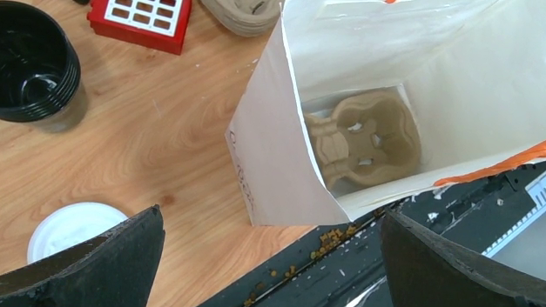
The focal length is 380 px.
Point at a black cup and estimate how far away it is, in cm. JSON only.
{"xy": [8, 58], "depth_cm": 33.4}
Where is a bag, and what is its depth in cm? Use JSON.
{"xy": [497, 51], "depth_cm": 30.4}
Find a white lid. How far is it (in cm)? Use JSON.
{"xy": [79, 221], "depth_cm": 36.3}
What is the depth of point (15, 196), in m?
0.38
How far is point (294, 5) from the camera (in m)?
0.19
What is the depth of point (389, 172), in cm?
43.5
